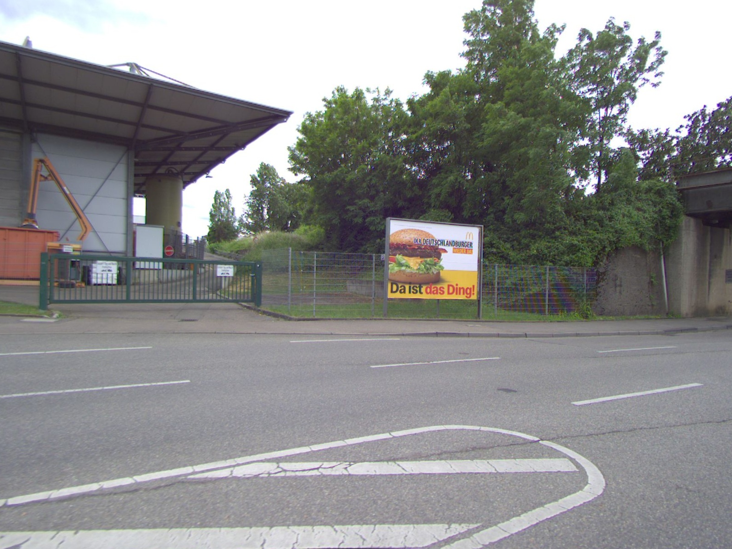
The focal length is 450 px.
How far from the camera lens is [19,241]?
21.2m

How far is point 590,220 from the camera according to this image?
19.6 meters

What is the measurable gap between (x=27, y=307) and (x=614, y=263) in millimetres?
21794

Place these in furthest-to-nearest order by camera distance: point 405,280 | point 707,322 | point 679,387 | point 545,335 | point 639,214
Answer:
point 639,214
point 707,322
point 405,280
point 545,335
point 679,387

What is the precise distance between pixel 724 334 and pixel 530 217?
1044 centimetres

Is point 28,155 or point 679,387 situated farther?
point 28,155

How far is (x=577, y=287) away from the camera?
18.8m

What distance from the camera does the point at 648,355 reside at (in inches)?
373

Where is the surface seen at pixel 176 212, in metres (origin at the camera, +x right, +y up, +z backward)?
(-13.72, 4.29, -32.36)

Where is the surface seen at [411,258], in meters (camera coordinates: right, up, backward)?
(1.59, 0.54, -15.63)

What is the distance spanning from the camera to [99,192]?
2590 cm

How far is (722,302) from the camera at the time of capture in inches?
882

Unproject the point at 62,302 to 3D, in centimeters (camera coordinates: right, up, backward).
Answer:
(-1033, -91, -1510)

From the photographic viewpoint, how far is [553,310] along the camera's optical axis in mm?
18758

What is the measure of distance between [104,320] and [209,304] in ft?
15.6

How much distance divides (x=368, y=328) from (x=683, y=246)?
16508mm

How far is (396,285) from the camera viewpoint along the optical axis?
15.4 meters

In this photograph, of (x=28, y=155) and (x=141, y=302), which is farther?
(x=28, y=155)

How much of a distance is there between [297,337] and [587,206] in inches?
641

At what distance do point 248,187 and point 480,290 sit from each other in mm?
55678

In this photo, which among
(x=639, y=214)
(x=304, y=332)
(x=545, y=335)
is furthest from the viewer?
(x=639, y=214)

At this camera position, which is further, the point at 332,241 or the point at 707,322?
the point at 332,241

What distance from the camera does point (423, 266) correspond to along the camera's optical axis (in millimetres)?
15836
